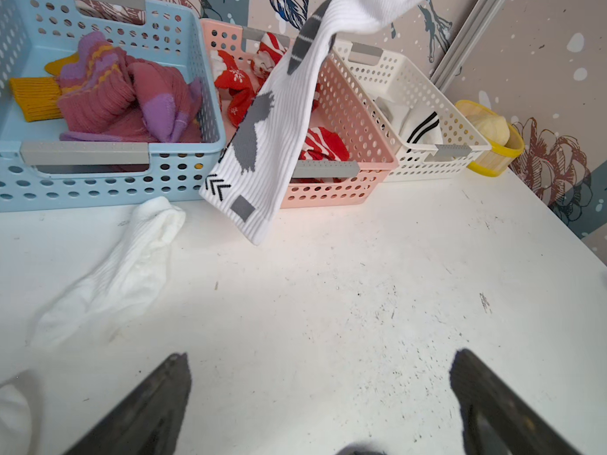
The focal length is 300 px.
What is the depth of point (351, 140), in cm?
44.9
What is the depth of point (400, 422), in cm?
25.8
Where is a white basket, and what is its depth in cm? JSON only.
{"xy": [389, 77], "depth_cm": 67.5}
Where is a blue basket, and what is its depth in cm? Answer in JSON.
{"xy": [8, 41], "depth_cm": 33.3}
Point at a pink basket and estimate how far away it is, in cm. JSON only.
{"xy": [346, 108], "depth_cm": 46.2}
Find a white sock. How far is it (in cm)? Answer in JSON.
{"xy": [118, 290], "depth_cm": 23.1}
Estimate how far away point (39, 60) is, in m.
0.383
